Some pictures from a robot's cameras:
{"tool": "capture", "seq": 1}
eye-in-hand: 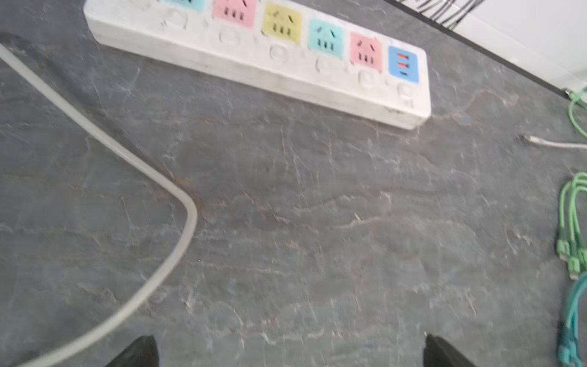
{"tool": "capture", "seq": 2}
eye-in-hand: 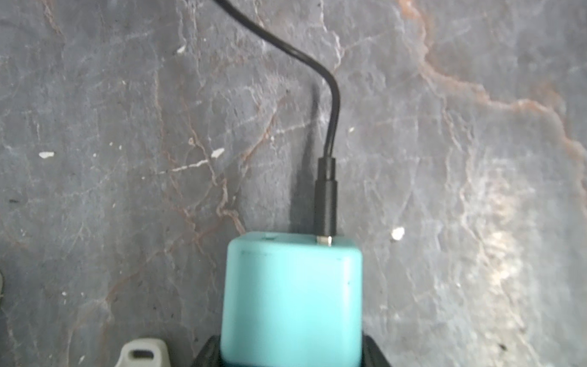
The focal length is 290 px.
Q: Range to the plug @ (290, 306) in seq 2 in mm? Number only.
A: 80
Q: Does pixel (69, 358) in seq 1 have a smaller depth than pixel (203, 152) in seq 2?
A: no
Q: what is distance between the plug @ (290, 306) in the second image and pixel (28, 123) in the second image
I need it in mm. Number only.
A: 158
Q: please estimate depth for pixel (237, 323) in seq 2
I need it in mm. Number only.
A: 81
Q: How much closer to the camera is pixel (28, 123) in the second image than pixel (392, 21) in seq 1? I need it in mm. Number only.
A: 209
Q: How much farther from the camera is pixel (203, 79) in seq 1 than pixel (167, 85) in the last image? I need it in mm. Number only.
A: 124
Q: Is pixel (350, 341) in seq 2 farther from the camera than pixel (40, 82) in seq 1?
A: no
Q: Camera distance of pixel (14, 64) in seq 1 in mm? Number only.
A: 203
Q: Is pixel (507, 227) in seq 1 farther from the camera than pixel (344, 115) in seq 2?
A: yes
